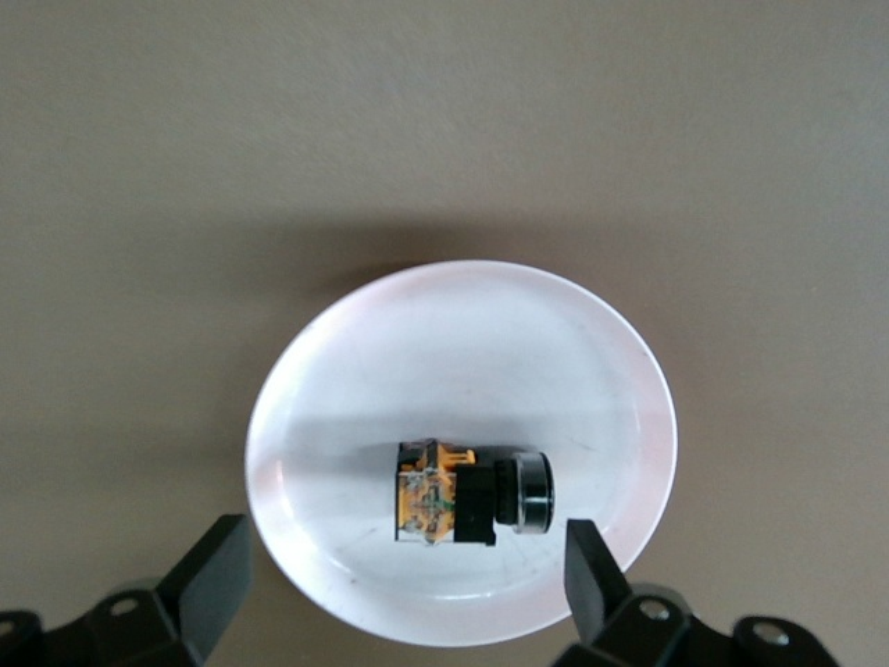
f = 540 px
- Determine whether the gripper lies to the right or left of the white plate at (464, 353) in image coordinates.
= left
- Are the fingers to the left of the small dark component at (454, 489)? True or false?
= true
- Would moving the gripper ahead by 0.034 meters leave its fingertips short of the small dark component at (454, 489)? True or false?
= true
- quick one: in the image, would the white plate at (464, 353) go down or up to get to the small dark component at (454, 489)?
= down
